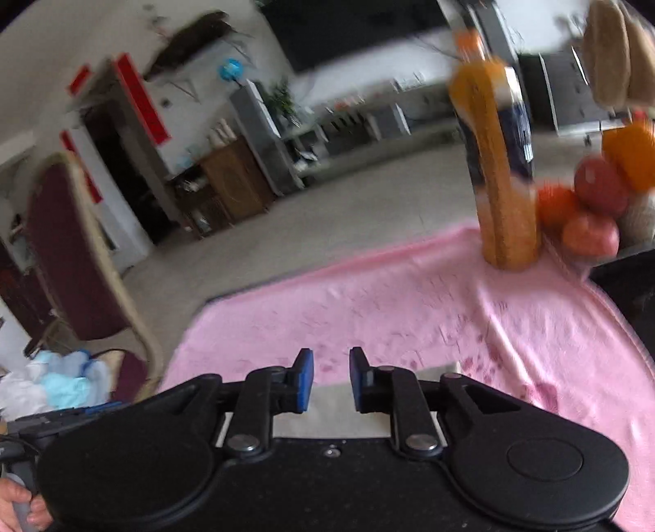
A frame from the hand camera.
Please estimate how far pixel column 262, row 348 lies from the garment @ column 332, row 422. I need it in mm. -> About 183 millimetres.
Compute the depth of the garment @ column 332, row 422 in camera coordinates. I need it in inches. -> About 11.8 inches.
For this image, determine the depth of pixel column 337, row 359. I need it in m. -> About 0.368 metres.
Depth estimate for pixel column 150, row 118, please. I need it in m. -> About 2.053 metres.
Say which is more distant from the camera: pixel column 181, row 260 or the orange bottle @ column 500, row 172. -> Pixel column 181, row 260.
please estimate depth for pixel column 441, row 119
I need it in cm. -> About 179.2 centimetres.
